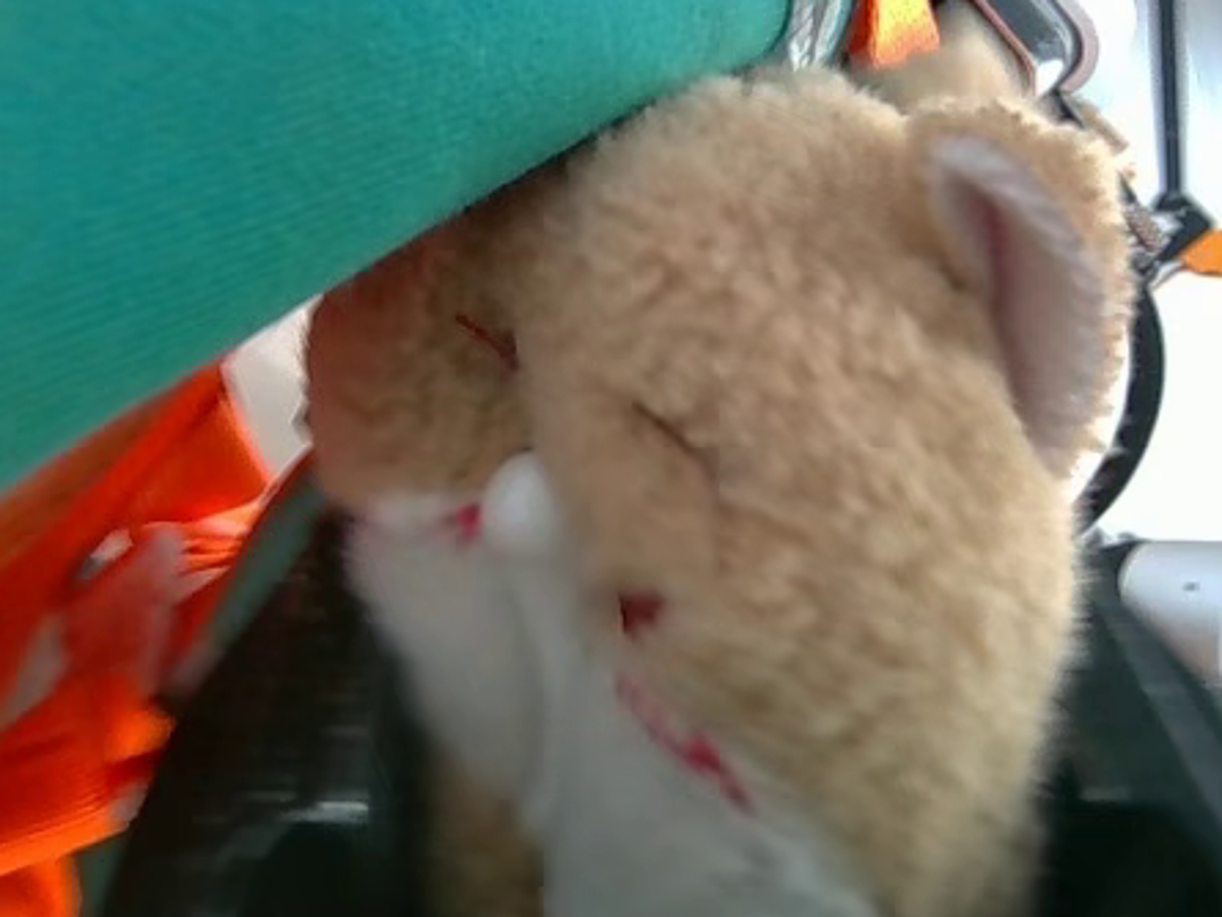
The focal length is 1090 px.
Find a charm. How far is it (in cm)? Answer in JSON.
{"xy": [764, 624], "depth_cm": 5.6}
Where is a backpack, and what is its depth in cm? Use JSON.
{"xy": [218, 105], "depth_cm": 5.5}
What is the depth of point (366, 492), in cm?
7.1
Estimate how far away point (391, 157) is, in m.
0.059
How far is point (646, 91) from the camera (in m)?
0.066
